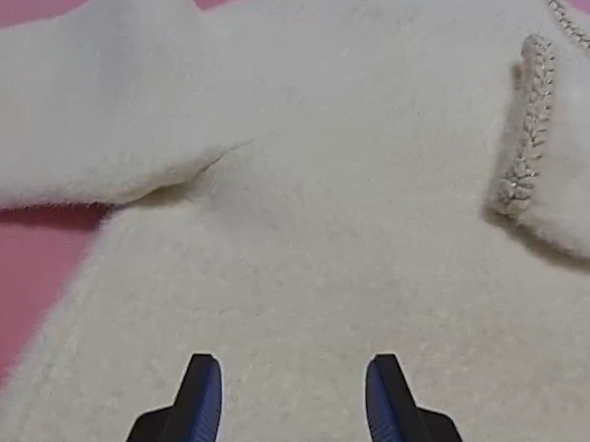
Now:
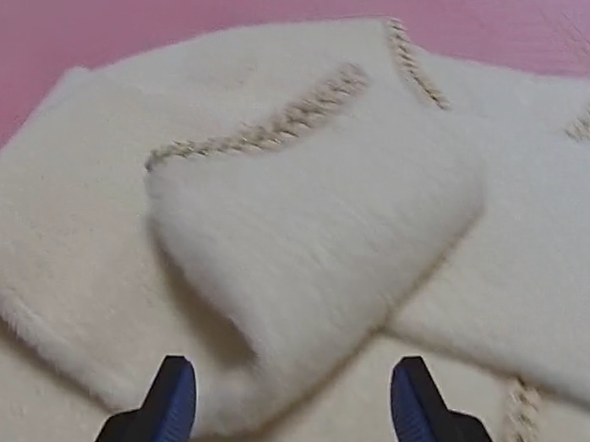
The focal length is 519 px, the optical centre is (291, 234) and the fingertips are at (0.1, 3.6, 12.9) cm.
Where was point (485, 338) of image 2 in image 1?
out of view
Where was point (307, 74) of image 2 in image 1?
[477, 19]
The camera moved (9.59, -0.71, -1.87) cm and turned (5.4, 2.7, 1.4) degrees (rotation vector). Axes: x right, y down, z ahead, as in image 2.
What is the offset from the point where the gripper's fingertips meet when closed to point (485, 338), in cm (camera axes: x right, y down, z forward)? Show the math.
Same point in image 1: out of view, so can't triangulate
Depth ≈ 21.4 cm
Right of the camera ≈ 8.6 cm
Down from the camera ≈ 4.6 cm
From the fingertips = (right, down, depth) − fingertips = (8.6, 4.6, 21.4) − (0.1, 3.6, 12.9) = (8.5, 1.0, 8.5) cm
Would the fingertips close on that exact spot? no
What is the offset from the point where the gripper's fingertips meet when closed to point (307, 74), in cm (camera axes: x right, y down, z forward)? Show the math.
Same point in image 1: (477, 19)
Lens distortion: too large to triangulate
Depth ≈ 34.3 cm
Right of the camera ≈ 1.1 cm
Down from the camera ≈ -10.9 cm
From the fingertips = (right, down, depth) − fingertips = (1.1, -10.9, 34.3) − (0.1, 3.6, 12.9) = (1.0, -14.5, 21.4) cm
Would the fingertips close on that exact spot? no
